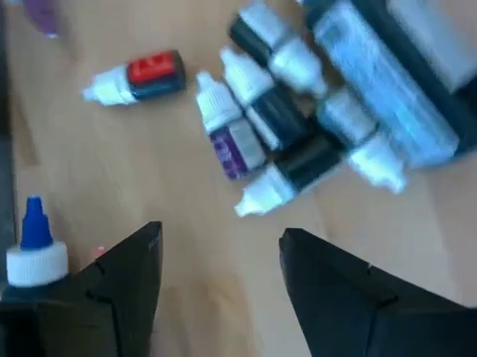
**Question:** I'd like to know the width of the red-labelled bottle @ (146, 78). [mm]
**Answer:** 18

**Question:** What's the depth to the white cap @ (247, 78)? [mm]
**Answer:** 133

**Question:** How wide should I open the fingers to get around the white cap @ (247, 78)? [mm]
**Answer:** 13

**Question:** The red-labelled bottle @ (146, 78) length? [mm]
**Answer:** 51

